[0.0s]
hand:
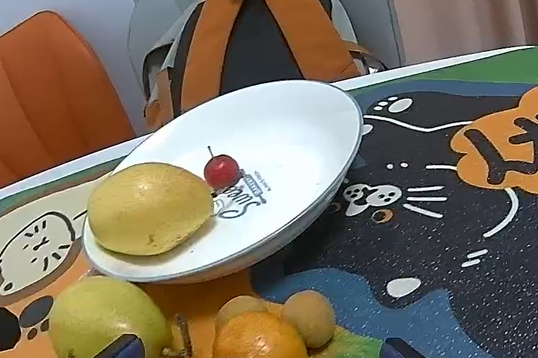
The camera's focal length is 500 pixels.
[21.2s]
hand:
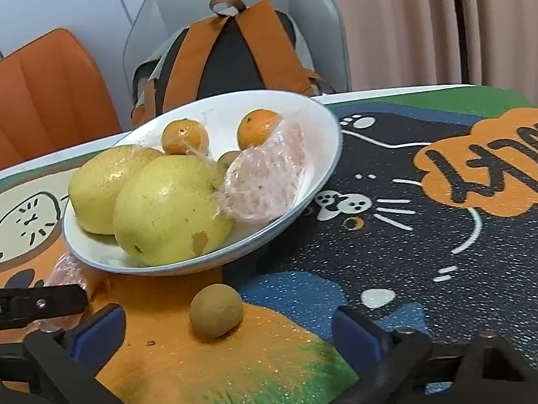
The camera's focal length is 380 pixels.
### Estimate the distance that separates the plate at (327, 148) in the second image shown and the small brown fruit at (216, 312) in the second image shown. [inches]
4.8 inches.

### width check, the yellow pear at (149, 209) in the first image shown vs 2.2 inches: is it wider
Yes.

